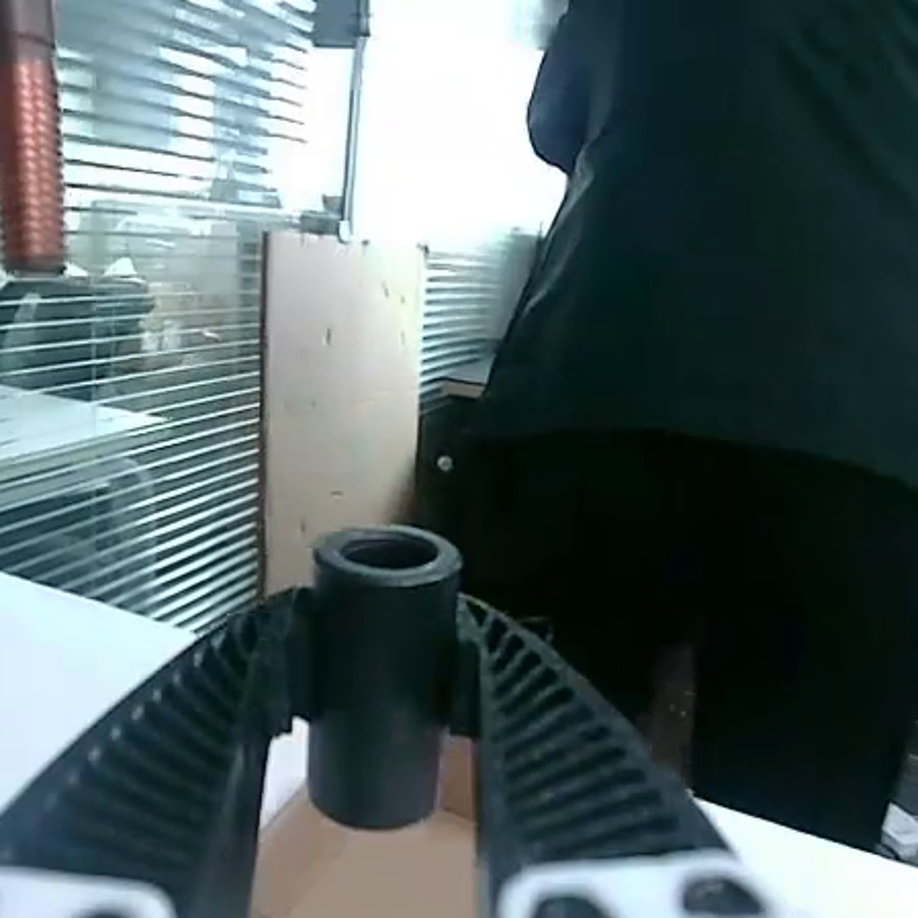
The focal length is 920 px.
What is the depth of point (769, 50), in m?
0.687
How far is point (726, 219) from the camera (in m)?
0.718
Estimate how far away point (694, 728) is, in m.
0.926
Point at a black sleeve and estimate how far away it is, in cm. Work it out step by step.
Pixel: (385, 690)
Endpoints: (377, 829), (382, 528)
Size in pixels = sqrt((382 - 377)^2 + (829 - 528)^2) = 301 px
Physical size: about 4.6 cm
Distance from the camera = focal length * physical size / size in pixels = 920 * 4.6 / 301 = 14.1 cm
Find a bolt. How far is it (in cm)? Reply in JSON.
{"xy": [25, 125], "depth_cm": 12.7}
